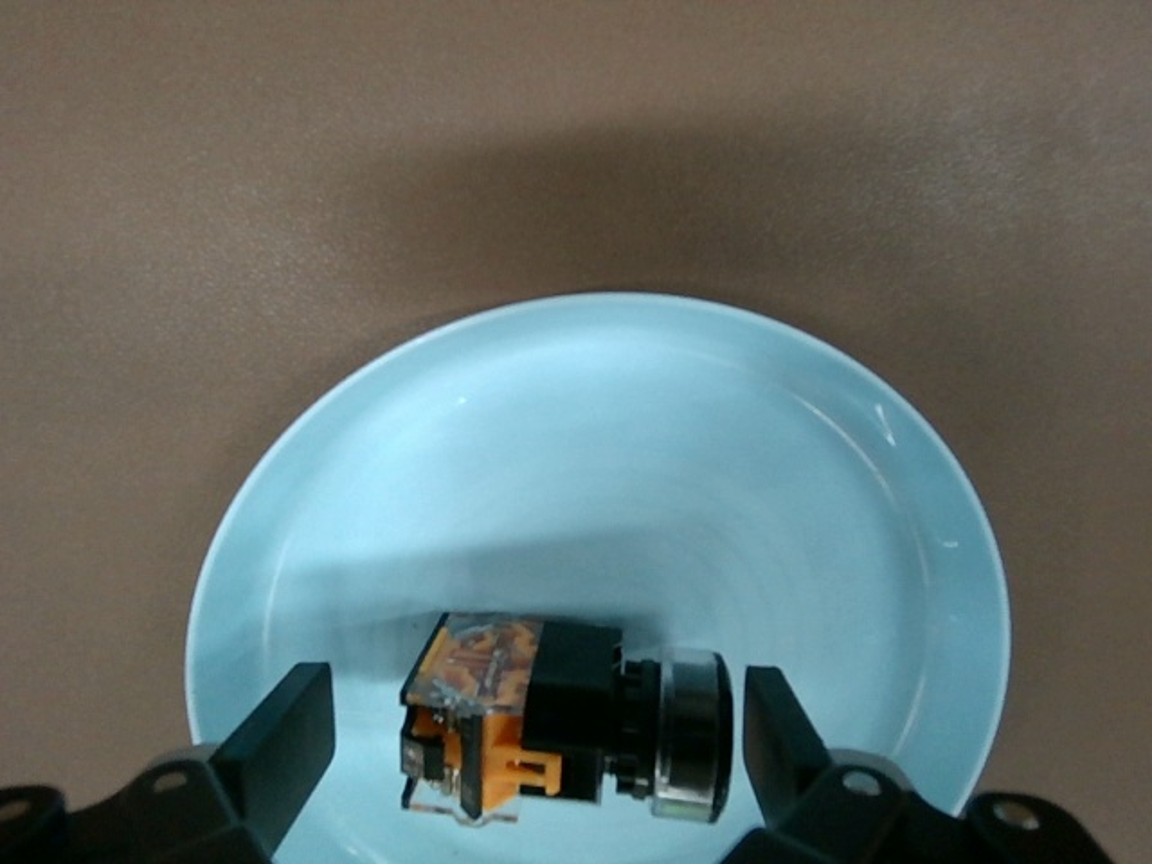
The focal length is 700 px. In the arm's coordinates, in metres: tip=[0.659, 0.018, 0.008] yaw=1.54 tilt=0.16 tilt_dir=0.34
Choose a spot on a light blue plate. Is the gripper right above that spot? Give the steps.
Light blue plate: at (674, 468)
Going straight down, the gripper lands at: (538, 703)
Offset right in the image ~ 0.033 m
Offset up in the image ~ 0.055 m
Image right, in the arm's axes = (cos(yaw), sin(yaw)) = (cos(1.54), sin(1.54)) = (0.031, 1.000)
Image up, in the arm's axes = (-sin(yaw), cos(yaw)) = (-1.000, 0.031)
Move = offset right * image right + offset up * image up = 0.033 * (0.031, 1.000) + 0.055 * (-1.000, 0.031) = (-0.054, 0.035) m
Target = tip + move = (0.659, 0.018) + (-0.054, 0.035) = (0.605, 0.053) m
Length of the move = sqrt((-0.054)**2 + 0.035**2) = 0.064 m
Lined up (within 0.02 m)? 0.064 >= 0.02, so no
